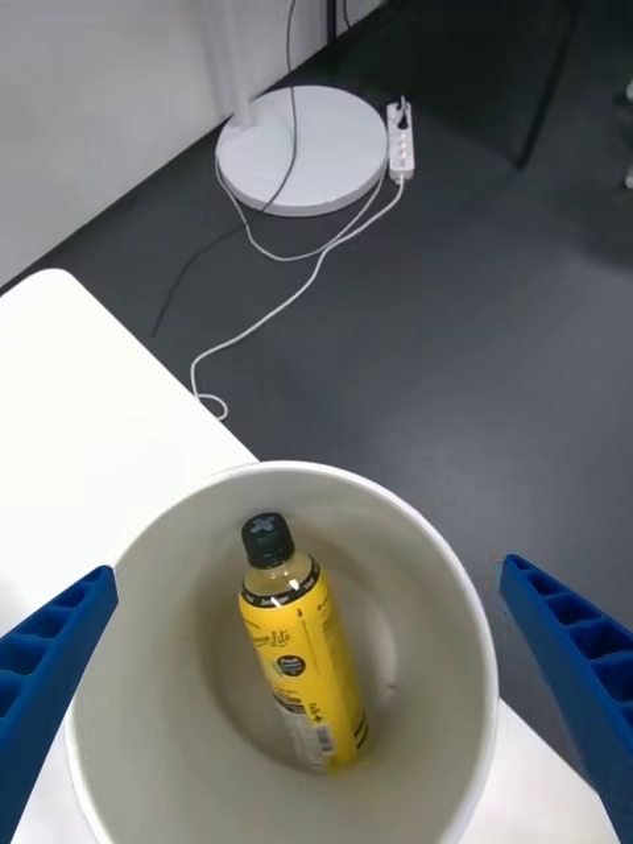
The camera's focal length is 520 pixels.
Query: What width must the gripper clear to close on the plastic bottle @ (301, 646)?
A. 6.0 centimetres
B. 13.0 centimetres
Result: A. 6.0 centimetres
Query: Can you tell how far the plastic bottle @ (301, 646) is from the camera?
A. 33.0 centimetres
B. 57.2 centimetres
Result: A. 33.0 centimetres
